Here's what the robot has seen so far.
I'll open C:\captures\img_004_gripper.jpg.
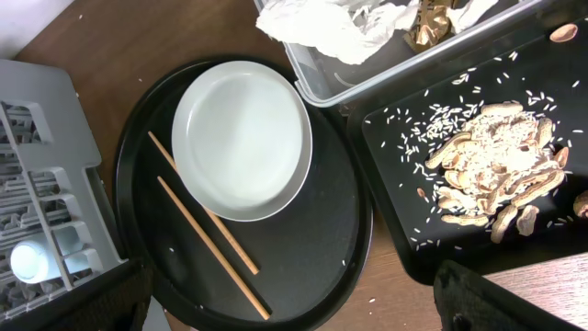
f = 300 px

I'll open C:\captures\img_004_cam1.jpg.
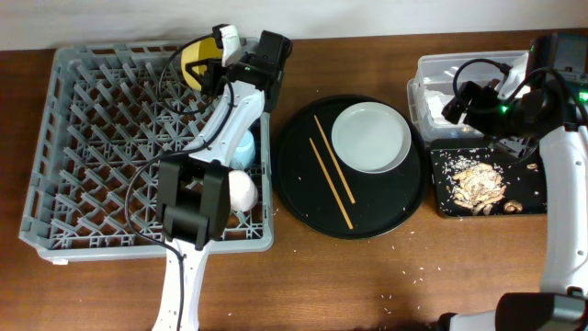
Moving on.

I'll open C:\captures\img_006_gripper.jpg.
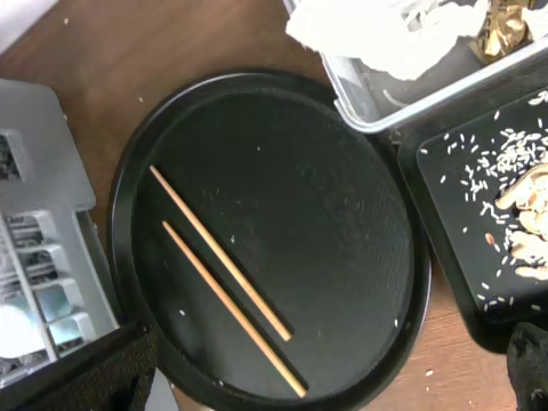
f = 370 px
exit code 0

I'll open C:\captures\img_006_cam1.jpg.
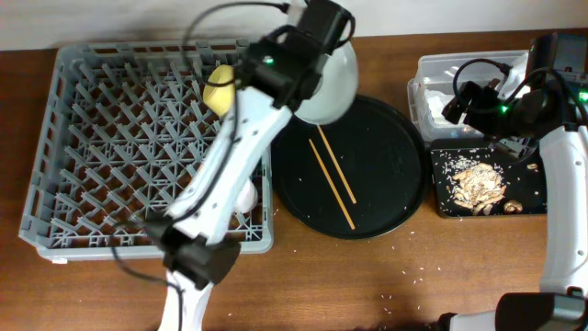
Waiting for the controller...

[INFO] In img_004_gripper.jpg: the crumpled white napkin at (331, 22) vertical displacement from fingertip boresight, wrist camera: up by 0.08 m
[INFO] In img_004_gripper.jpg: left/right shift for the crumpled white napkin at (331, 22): right by 0.03 m
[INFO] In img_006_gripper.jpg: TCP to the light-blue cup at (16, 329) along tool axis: 0.21 m
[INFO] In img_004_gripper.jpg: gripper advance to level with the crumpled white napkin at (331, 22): 0.20 m
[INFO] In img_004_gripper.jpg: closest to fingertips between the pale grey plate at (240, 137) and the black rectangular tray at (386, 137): the black rectangular tray
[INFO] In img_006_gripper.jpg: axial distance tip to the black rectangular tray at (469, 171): 0.22 m
